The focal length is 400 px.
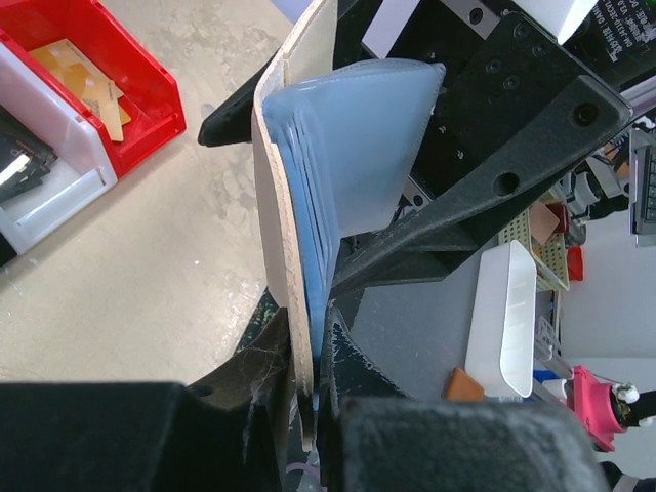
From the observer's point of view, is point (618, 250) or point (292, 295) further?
point (618, 250)

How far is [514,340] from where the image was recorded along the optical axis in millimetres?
780

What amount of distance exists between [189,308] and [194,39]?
0.412 metres

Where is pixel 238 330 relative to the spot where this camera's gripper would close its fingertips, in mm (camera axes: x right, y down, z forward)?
(-112, 78, 356)

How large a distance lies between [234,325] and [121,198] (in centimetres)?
20.1

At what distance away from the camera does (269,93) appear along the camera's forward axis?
11.0cm

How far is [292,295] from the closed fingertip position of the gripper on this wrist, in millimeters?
54

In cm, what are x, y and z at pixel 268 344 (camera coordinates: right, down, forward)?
(-1.7, 2.5, 10.6)

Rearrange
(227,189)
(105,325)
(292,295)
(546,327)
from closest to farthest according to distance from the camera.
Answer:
(292,295) → (105,325) → (227,189) → (546,327)

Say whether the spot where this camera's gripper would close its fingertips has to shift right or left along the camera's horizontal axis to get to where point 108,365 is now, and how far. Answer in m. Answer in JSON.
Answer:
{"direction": "left", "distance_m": 0.221}

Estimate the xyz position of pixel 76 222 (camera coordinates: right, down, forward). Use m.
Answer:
(-0.275, -0.028, 0.423)

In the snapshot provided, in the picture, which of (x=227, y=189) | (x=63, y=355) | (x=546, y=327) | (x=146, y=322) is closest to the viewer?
(x=63, y=355)

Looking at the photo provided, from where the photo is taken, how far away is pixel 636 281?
251.8cm

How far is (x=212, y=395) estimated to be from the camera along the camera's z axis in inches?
2.72

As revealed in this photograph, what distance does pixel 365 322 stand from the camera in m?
0.636

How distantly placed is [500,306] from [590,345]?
86.60 inches

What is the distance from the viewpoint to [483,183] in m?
0.143

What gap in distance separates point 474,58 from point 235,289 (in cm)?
42.3

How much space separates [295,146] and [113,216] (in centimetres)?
41.8

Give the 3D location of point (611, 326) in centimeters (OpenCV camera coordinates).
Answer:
(174.2, 48.1, 246.7)

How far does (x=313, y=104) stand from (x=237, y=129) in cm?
7.0

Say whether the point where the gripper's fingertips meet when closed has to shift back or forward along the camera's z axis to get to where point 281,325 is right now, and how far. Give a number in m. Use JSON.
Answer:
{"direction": "back", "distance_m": 0.028}

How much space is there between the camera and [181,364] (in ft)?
1.469

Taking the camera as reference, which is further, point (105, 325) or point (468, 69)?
point (105, 325)

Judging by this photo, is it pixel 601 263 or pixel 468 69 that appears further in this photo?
pixel 601 263

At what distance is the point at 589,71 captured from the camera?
138 millimetres

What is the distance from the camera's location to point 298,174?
10.3 cm
